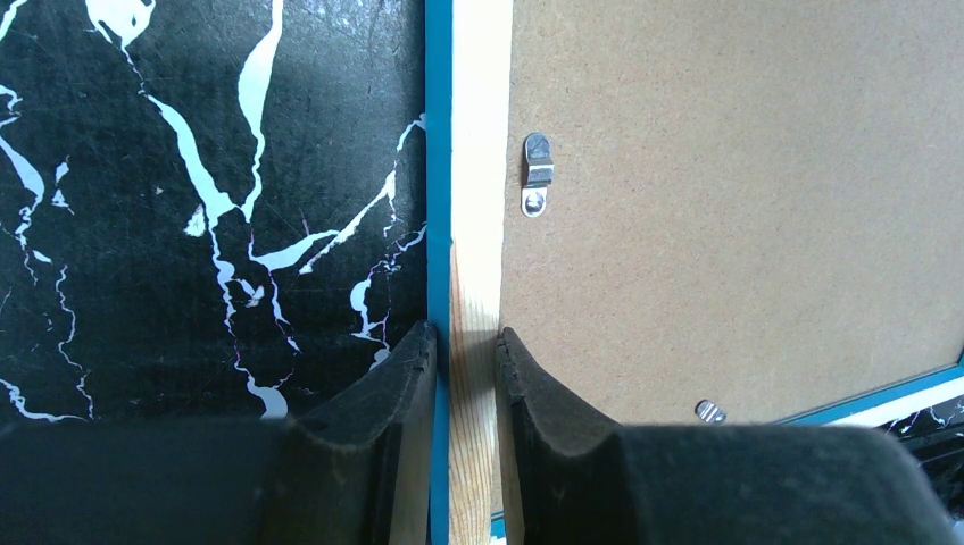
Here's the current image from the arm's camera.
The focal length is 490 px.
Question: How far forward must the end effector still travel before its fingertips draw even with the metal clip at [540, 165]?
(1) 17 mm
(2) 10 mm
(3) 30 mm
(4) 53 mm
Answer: 3

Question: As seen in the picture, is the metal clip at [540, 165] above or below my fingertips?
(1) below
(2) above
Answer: 2

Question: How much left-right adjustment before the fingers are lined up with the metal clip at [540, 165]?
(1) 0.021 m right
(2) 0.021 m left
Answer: 1

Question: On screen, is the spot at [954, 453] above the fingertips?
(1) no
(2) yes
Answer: 1

